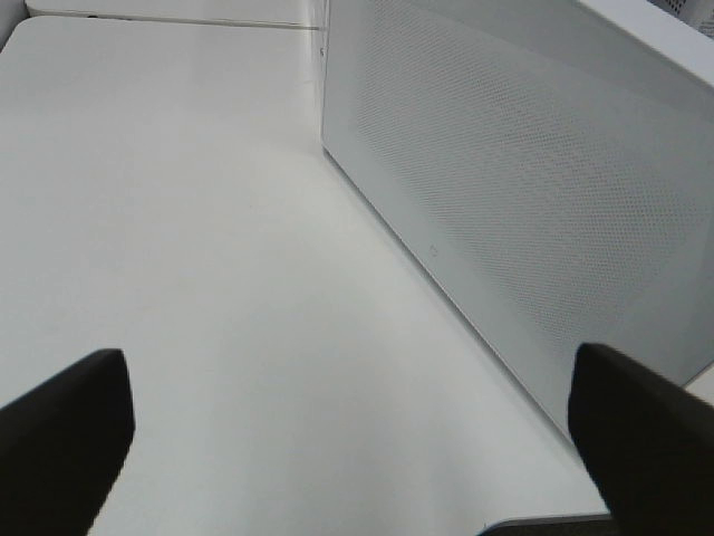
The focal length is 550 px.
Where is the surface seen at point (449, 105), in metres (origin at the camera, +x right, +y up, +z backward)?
(0.058, 0.086, -0.342)

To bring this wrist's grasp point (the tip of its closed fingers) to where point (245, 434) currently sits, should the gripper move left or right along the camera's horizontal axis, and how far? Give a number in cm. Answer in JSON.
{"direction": "left", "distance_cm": 7.0}

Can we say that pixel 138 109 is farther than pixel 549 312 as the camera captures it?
Yes

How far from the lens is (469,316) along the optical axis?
41.7 centimetres

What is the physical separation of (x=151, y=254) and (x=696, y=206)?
1.212 feet

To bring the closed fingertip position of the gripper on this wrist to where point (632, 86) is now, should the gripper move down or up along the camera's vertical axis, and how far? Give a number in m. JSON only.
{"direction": "up", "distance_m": 0.097}

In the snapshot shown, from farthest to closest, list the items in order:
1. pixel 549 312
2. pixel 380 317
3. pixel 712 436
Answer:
1. pixel 380 317
2. pixel 549 312
3. pixel 712 436

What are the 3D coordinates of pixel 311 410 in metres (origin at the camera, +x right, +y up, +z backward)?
(-0.029, -0.111, -0.368)

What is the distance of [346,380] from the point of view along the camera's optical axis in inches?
15.14

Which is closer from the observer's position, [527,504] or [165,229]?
[527,504]

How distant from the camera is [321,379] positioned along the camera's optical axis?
38.3 centimetres

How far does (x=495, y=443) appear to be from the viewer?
1.198 ft

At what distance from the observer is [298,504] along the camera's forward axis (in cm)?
33.0

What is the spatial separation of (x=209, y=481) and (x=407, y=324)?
174 mm

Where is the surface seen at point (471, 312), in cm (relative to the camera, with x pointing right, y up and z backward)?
(8.7, -5.1, -41.2)

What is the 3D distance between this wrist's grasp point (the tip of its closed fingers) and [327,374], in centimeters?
27.2

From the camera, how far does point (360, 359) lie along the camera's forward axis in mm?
396

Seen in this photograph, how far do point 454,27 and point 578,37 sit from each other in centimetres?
8.7

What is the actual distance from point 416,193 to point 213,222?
17.5cm

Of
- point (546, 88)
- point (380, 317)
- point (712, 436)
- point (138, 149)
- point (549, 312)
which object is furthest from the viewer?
point (138, 149)

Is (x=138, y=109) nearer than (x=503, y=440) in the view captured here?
No

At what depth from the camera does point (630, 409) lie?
3.91 inches

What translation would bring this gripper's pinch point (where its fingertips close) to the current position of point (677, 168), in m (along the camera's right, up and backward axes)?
(0.131, 0.062, -0.105)

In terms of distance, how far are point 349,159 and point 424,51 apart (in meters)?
0.16

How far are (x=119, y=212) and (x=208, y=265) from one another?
0.311 ft

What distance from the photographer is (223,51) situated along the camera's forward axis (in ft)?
2.07

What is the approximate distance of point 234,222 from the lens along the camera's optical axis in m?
0.47
